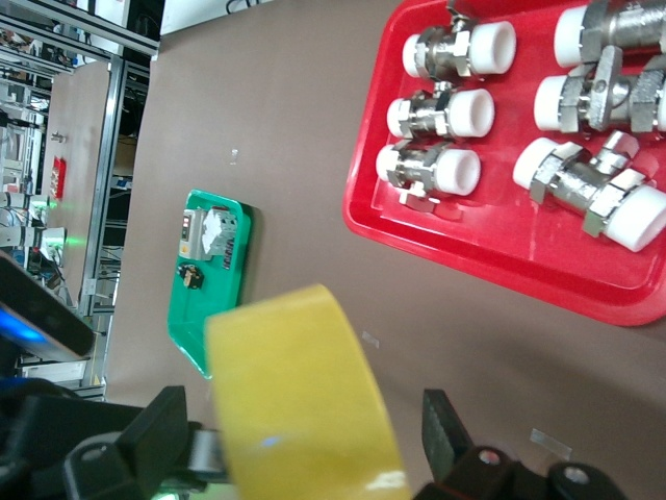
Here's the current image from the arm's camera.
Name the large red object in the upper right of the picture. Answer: A red tray
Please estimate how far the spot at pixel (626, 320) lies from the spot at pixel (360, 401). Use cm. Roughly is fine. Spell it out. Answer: Twenty-three centimetres.
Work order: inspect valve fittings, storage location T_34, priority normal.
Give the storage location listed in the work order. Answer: T_34
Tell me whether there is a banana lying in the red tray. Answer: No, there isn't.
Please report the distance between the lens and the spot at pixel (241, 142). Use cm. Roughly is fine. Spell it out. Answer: Seventy-six centimetres.
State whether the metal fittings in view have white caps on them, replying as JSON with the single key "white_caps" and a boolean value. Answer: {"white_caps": true}
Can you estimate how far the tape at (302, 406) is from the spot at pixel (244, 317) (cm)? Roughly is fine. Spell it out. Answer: Five centimetres.
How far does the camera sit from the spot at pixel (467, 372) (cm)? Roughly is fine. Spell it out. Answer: Thirty-eight centimetres.
